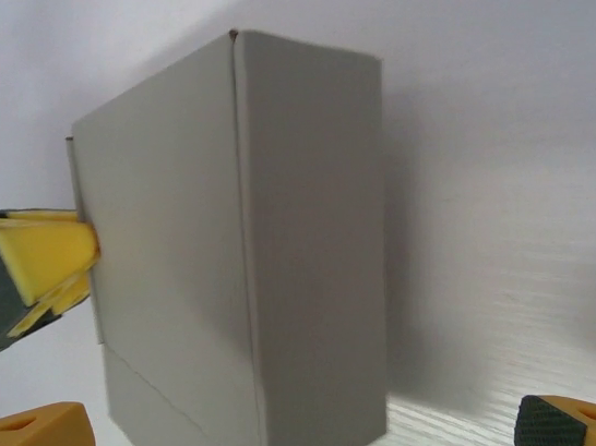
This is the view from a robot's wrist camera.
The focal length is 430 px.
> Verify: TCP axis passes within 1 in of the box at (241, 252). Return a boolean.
False
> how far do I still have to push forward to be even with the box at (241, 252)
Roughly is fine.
1 cm.
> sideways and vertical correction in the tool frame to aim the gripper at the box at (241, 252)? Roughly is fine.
Left: 1 cm, up: 4 cm.
